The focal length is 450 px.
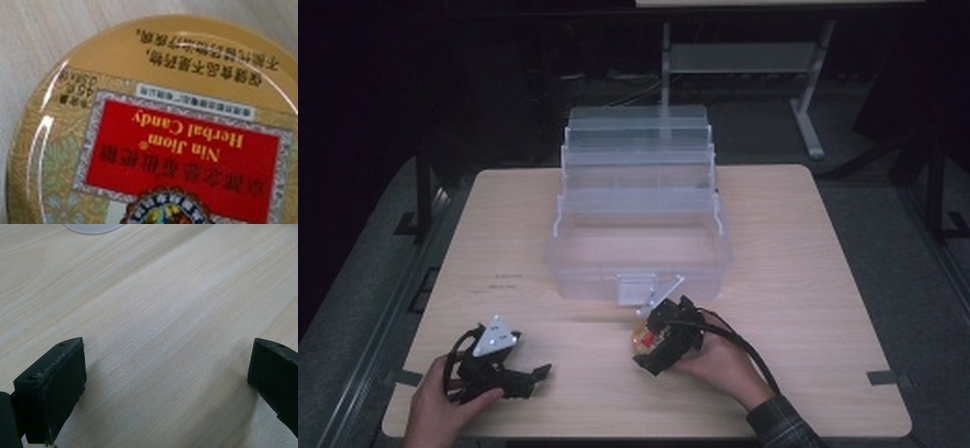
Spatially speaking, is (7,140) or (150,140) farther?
(7,140)

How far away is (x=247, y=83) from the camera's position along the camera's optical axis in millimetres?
96

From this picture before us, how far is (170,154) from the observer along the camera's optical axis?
0.092 meters

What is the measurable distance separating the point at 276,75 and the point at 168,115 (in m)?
0.024

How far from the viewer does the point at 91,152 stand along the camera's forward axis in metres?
0.092

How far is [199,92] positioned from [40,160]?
0.036 m

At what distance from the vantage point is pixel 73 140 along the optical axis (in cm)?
9.2

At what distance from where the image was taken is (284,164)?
0.092 meters

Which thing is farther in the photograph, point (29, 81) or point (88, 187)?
point (29, 81)

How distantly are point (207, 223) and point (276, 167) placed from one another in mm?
18

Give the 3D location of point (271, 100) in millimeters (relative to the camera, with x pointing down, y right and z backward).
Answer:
(-2, 25, -95)

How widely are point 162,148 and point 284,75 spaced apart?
3.0 cm

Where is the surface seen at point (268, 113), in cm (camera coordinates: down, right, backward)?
(0.0, 2.4, -9.5)

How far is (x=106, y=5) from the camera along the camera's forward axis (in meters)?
0.125

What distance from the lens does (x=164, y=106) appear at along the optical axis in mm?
94

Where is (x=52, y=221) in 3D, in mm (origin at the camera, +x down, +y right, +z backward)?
(21, -19, -88)

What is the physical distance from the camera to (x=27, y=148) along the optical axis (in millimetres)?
91

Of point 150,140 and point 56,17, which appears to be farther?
point 56,17

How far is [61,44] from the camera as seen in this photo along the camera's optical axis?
4.79 inches
